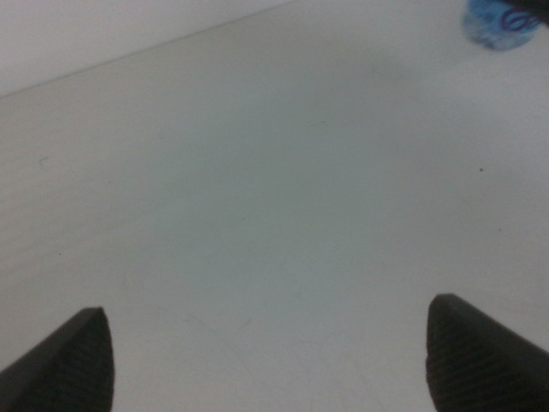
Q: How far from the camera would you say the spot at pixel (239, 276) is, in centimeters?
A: 42.4
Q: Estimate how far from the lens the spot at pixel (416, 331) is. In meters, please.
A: 0.386
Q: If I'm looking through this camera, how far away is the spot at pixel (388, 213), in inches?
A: 18.1
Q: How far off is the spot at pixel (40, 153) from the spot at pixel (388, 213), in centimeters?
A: 35.4
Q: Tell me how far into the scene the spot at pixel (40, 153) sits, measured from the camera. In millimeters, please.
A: 529
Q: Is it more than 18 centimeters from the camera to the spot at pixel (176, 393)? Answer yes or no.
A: Yes.
